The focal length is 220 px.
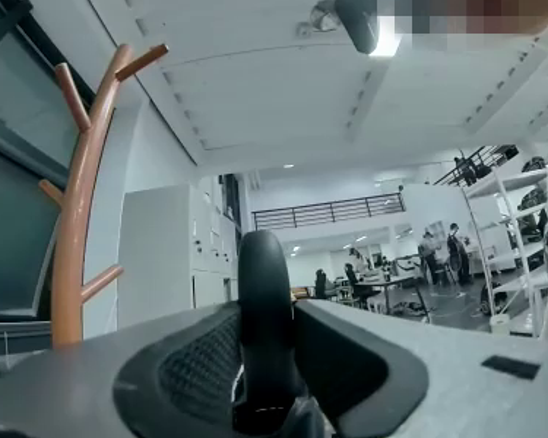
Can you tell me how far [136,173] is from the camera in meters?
1.266

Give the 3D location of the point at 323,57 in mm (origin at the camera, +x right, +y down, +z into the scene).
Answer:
(428, -1317, 1520)

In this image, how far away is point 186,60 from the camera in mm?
1379

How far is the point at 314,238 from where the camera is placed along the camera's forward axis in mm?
6831

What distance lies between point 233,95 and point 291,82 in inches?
21.73

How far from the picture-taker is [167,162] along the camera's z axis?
174.9 centimetres

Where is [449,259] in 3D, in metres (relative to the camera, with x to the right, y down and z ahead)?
(4.832, 1.206, 5.272)

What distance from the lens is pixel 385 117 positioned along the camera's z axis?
2.357m

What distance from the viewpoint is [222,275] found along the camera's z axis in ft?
5.145

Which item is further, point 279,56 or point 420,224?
point 420,224

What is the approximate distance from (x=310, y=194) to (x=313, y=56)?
563.4 cm

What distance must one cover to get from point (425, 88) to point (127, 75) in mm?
2773

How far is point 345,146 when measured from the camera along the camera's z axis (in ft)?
8.470

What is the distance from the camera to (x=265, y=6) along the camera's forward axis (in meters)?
1.066

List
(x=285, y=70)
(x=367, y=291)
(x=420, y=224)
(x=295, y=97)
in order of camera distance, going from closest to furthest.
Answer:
(x=285, y=70), (x=295, y=97), (x=367, y=291), (x=420, y=224)

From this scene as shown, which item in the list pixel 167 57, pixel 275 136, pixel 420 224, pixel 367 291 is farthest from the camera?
pixel 420 224

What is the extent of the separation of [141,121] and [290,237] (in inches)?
229.02

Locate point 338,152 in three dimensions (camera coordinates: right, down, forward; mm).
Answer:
(798, -807, 2583)

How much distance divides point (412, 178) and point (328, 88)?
267.49 inches

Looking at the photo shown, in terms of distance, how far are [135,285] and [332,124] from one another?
246.7 centimetres

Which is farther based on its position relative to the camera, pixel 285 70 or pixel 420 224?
pixel 420 224

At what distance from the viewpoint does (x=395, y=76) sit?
1749mm

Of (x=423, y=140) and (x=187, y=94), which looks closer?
(x=187, y=94)
